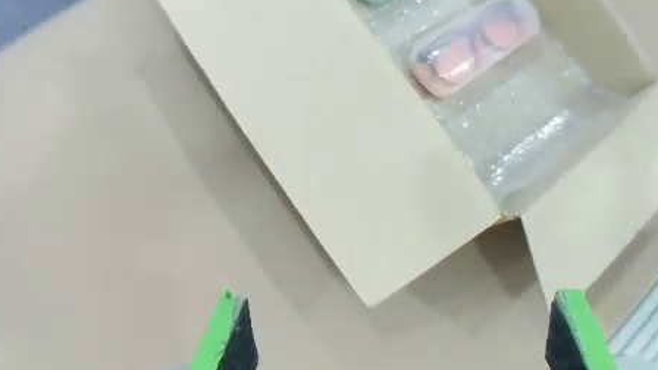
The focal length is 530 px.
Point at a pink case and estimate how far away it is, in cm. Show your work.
Pixel: (454, 55)
Edge pixels: (457, 17), (491, 67)
Apparent size = sqrt((491 - 457)^2 + (67 - 17)^2) = 60 px
Real size: about 6.2 cm
Distance = focal length * real size / apparent size = 530 * 6.2 / 60 = 54.8 cm
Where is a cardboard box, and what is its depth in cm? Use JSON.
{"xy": [375, 176], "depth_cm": 41.3}
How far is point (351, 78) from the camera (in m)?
0.417
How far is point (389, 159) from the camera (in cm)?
41.2
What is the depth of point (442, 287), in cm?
48.9
